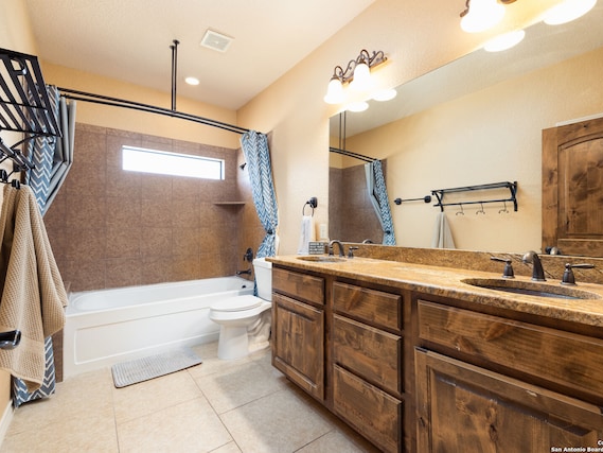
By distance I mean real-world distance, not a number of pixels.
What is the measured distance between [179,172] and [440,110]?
288 cm

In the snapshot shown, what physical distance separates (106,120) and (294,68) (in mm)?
2050

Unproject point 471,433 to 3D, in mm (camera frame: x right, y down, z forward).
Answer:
(565, 688, 915)

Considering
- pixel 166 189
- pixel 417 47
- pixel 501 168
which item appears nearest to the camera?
pixel 501 168

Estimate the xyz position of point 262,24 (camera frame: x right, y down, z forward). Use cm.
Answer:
(-31, -160, 219)

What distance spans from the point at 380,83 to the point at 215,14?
134 centimetres

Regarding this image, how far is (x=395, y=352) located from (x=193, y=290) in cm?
276

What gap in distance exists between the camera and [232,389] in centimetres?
190

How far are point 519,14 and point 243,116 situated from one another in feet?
9.74

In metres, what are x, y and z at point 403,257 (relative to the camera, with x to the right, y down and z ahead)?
(0.67, 0.20, 1.82)

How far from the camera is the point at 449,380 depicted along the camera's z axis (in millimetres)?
974

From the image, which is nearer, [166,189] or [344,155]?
[344,155]

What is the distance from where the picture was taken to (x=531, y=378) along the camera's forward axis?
80 centimetres

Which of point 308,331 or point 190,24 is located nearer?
point 308,331

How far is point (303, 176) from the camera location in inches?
103

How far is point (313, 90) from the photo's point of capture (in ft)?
8.26

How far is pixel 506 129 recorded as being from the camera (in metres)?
1.39

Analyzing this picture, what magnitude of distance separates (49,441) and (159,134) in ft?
9.34

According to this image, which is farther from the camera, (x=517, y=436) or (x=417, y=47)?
(x=417, y=47)

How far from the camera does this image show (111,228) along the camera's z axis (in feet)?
9.61

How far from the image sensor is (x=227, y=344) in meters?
2.36

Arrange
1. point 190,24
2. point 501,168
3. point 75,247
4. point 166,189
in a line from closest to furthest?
point 501,168 → point 190,24 → point 75,247 → point 166,189

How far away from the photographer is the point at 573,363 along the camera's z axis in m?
0.72
